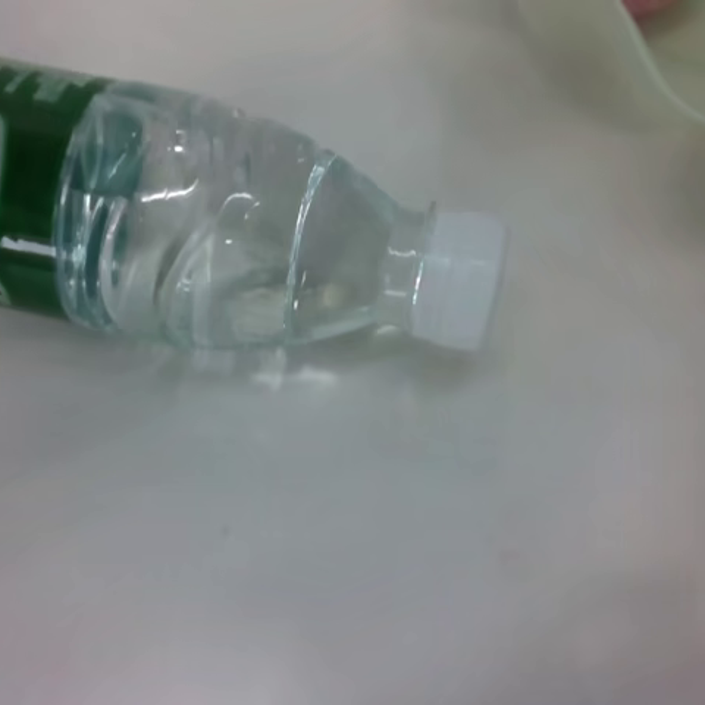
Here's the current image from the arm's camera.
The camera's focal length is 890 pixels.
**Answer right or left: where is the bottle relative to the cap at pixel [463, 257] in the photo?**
left

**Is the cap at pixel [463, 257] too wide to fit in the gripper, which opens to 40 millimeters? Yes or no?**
no

